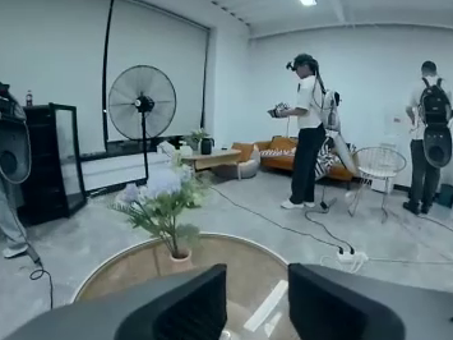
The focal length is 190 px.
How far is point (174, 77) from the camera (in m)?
2.683
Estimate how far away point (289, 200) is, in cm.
220.8
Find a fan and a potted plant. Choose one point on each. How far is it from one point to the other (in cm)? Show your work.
Fan: at (142, 92), depth ≈ 171.2 cm
Potted plant: at (153, 206), depth ≈ 34.2 cm
Difference in the image plane ≈ 126.5 cm
Depth difference = 171.2 - 34.2 = 137.0 cm
Distance = √(difference in the image plane² + depth difference²) = √(126.5² + 137.0²) = 186.5 cm
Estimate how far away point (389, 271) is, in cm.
103.5
